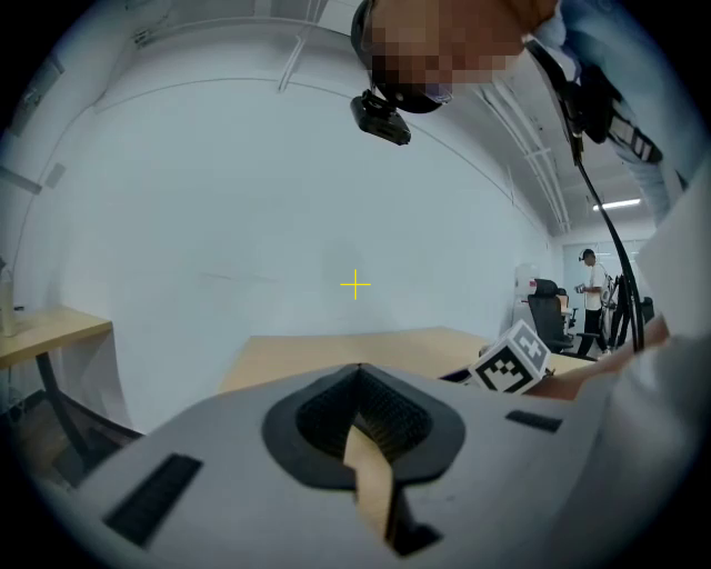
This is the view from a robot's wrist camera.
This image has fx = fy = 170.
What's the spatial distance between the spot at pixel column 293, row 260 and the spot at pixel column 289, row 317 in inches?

6.8 inches

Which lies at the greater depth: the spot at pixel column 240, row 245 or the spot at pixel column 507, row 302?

It's the spot at pixel column 507, row 302.

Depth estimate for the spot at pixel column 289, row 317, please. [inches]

I'd estimate 19.2 inches.

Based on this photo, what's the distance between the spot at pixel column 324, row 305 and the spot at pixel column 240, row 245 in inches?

roughly 12.2 inches

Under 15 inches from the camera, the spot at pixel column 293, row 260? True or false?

false

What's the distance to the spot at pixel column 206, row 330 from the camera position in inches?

Somewhere near 15.2 inches.

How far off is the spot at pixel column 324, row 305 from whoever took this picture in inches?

It's roughly 20.8 inches from the lens.

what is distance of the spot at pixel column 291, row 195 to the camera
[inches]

It's 17.8 inches away.

